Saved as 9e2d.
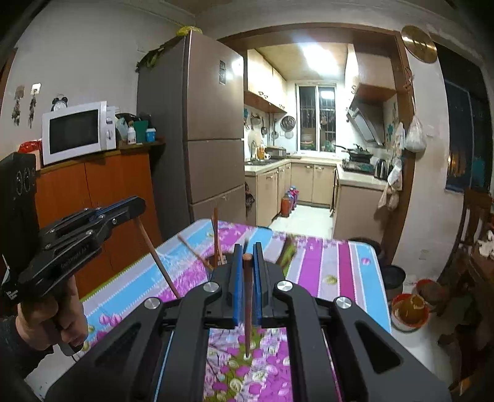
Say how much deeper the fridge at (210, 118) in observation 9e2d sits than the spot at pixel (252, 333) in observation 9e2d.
693mm

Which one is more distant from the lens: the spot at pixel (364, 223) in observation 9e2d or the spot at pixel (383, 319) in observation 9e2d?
The spot at pixel (364, 223) in observation 9e2d

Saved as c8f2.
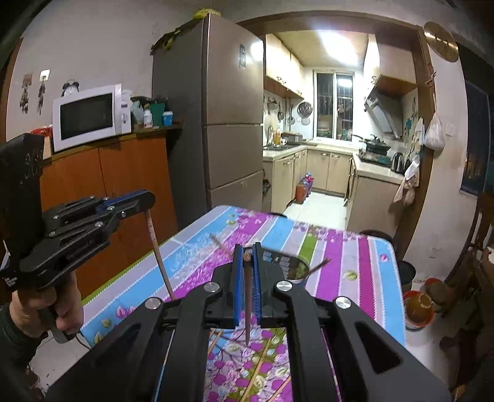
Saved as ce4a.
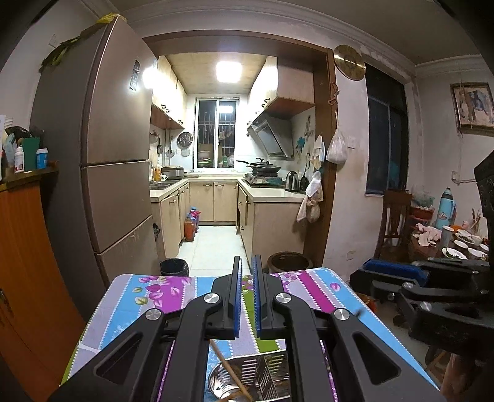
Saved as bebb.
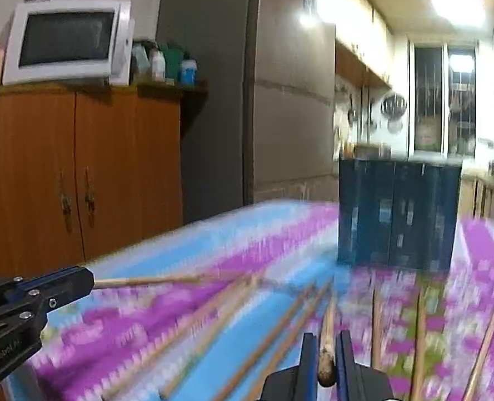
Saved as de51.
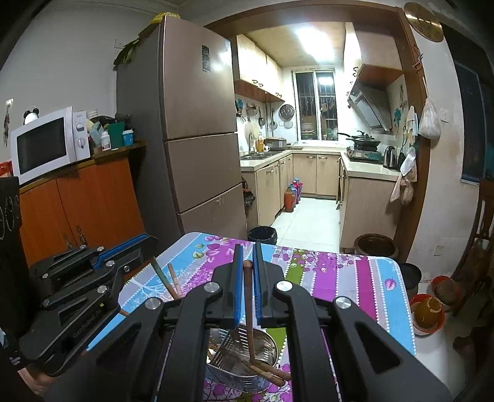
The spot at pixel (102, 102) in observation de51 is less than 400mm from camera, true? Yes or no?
No

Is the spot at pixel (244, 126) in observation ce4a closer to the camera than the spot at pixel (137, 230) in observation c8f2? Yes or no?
No

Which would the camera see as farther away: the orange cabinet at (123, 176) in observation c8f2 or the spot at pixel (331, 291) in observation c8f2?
The orange cabinet at (123, 176) in observation c8f2

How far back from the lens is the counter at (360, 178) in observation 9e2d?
1566mm

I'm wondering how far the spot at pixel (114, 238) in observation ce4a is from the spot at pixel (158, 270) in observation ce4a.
589mm

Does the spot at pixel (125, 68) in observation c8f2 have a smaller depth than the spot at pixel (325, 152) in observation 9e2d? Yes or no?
Yes

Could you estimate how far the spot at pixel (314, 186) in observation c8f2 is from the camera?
3164mm

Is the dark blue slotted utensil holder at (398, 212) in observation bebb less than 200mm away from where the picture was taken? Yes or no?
No

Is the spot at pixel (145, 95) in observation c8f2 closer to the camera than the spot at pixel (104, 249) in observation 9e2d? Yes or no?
No

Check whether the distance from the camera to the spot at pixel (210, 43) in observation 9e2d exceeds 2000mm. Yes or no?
No

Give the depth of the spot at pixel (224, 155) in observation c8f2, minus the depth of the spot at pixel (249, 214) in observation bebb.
244mm

